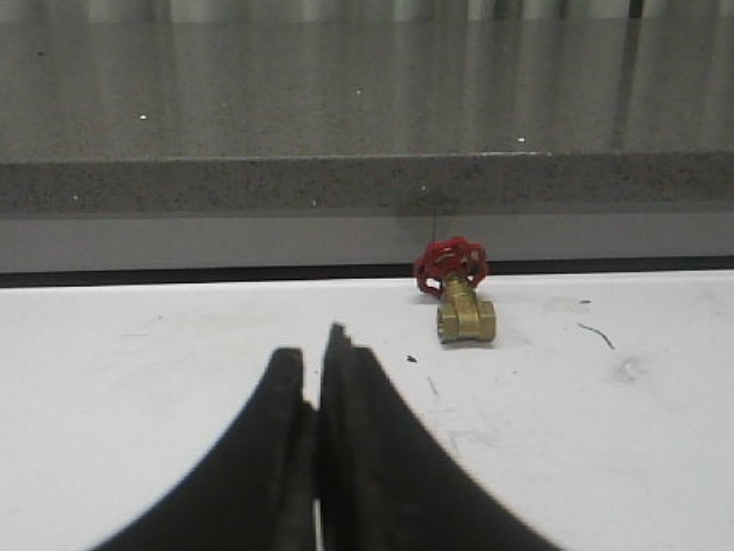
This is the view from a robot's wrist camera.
Of the surface at (661, 157) and the surface at (553, 519), nearest the camera position is the surface at (553, 519).
The camera depth at the surface at (508, 513) is 3 inches.
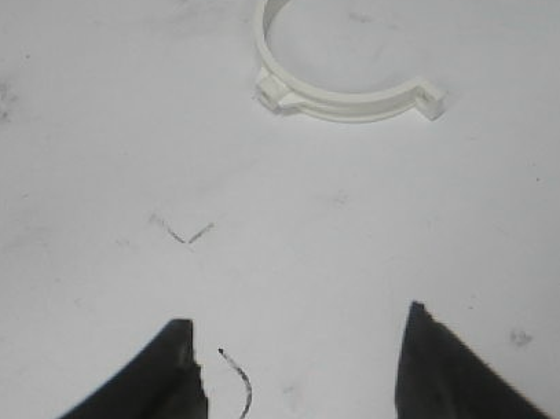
Of the surface at (513, 374) and the surface at (468, 381), nearest the camera position is the surface at (468, 381).
The camera depth at the surface at (112, 285) is 14 inches.
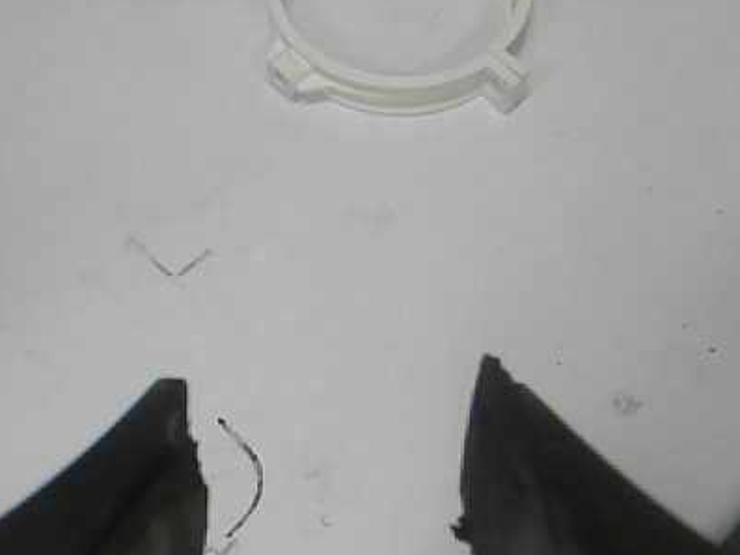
The camera depth at the surface at (168, 289) is 14 inches.
